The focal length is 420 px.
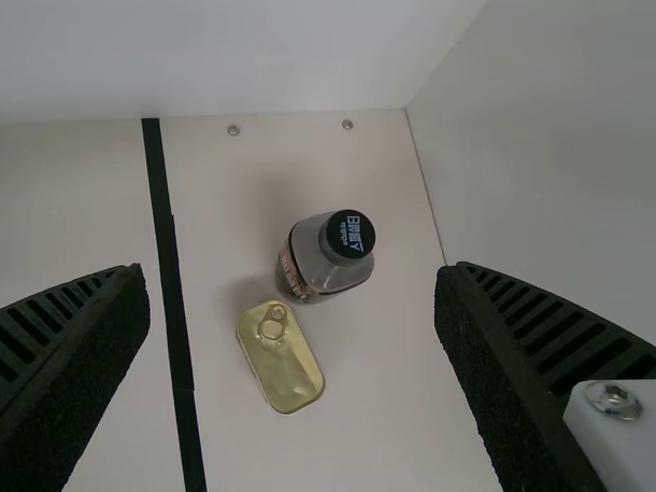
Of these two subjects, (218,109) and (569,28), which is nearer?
(569,28)

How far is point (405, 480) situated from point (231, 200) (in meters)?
0.34

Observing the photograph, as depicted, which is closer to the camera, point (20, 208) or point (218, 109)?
point (20, 208)

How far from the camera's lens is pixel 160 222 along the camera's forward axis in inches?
17.00

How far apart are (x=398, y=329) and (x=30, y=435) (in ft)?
1.40

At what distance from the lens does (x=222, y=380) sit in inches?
16.00

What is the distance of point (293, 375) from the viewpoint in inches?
15.06

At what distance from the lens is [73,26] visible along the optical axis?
1.070 feet

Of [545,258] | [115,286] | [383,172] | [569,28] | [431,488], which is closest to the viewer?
[115,286]

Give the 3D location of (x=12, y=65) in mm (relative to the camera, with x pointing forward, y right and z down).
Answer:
(349, -266, -152)

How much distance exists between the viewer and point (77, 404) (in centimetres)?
7.8

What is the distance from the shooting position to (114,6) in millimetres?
317

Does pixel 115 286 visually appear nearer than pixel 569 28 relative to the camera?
Yes

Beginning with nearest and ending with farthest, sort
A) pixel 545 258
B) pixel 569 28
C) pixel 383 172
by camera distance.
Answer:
pixel 569 28 → pixel 545 258 → pixel 383 172

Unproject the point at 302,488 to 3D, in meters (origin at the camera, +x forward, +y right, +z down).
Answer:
(0.399, -0.024, 0.231)

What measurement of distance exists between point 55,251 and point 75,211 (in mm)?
43

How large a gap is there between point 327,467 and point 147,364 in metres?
0.20

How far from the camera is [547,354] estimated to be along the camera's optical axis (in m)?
0.08

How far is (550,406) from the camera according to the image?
6.6 cm

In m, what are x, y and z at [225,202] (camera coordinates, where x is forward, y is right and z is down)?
(0.456, -0.111, -0.046)

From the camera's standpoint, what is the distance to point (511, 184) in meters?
0.41

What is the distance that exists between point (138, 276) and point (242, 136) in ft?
1.31

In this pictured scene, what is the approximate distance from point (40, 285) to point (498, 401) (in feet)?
1.42
